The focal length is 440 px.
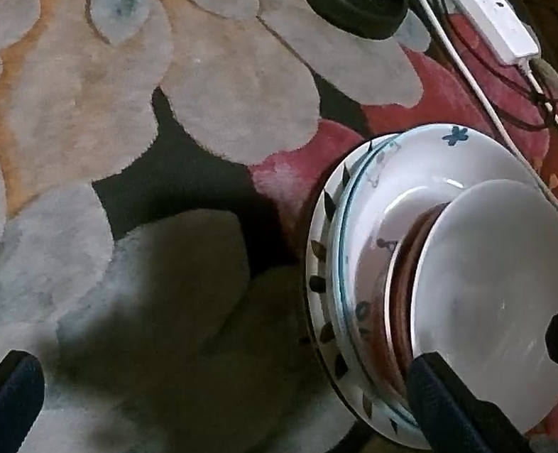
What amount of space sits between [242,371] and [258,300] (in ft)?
0.130

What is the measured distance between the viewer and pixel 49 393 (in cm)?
17.9

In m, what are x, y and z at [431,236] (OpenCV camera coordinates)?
(0.060, 0.004, 0.165)

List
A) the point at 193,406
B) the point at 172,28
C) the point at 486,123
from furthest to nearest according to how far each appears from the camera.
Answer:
the point at 486,123, the point at 172,28, the point at 193,406

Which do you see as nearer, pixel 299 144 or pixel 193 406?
pixel 193 406

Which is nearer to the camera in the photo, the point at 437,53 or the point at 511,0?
the point at 437,53

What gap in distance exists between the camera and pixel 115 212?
0.719 feet

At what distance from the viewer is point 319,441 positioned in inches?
8.83

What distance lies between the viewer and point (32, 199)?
0.665 feet

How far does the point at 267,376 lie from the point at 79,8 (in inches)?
10.31

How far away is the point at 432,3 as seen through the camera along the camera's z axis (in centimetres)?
40.6

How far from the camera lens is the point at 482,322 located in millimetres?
195

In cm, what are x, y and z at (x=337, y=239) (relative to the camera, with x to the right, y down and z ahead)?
(2.9, 0.6, 21.3)

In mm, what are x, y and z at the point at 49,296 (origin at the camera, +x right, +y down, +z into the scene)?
(-113, 35, 193)

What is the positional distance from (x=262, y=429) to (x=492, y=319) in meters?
0.131

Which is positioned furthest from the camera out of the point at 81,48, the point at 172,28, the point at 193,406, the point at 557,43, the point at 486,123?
the point at 557,43

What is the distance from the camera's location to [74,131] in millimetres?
222

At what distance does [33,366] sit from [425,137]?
0.227 meters

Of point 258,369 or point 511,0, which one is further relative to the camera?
point 511,0

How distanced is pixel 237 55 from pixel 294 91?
0.152ft

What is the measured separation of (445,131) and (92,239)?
0.688 ft

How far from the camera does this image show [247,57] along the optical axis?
0.930 feet

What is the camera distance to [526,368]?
0.597 ft
